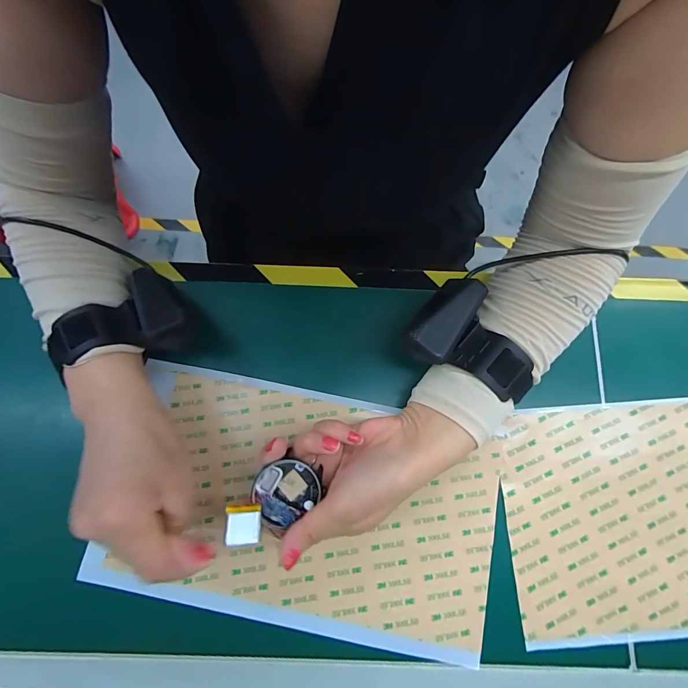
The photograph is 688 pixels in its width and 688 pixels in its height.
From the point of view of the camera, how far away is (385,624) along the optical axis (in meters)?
0.271

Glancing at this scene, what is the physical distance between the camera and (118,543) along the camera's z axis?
0.195 meters

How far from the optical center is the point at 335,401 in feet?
1.002

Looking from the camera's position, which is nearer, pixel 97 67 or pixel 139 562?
pixel 139 562

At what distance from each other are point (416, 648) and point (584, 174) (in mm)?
335

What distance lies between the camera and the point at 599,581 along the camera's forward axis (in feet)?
0.918

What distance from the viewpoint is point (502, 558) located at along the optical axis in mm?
283

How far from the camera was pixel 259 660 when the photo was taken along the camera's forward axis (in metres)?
0.266

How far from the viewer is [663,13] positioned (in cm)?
14.3

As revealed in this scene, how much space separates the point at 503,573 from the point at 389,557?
0.086m

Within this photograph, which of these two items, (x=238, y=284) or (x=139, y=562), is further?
(x=238, y=284)

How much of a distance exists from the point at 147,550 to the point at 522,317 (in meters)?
0.273

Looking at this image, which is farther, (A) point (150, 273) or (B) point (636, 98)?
(A) point (150, 273)

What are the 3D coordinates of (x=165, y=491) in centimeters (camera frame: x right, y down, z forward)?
(-10.4, 8.6, 21.7)

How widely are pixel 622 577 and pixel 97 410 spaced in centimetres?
39.1

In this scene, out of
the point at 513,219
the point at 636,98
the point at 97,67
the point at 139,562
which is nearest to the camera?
the point at 636,98

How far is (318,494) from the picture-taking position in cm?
24.7

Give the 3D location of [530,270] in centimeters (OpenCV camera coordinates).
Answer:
(13.5, -5.3, 27.0)

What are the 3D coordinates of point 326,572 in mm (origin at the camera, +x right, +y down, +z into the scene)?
(-13, 171, 280)

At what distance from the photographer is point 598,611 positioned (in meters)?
0.275

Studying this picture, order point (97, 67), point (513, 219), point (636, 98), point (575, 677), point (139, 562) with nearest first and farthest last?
point (636, 98) → point (139, 562) → point (97, 67) → point (575, 677) → point (513, 219)

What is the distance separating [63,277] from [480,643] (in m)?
0.398

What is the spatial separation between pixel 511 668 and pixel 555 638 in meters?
0.039
